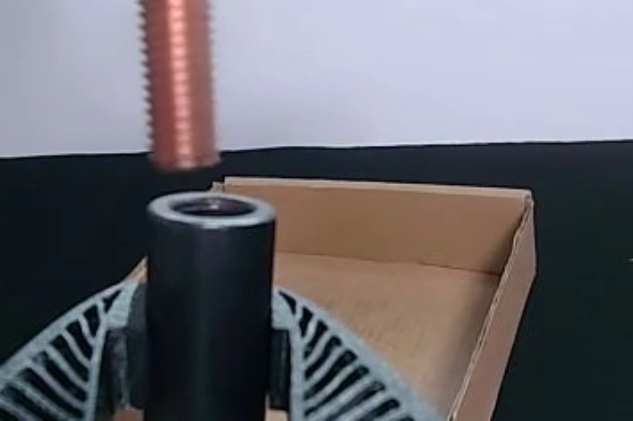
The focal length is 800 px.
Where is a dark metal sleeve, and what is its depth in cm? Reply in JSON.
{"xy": [214, 239], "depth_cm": 11.4}
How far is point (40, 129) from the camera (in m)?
0.644
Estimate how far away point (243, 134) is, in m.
0.600
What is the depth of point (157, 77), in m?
0.102
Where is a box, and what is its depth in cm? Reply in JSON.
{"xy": [419, 266], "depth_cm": 42.3}
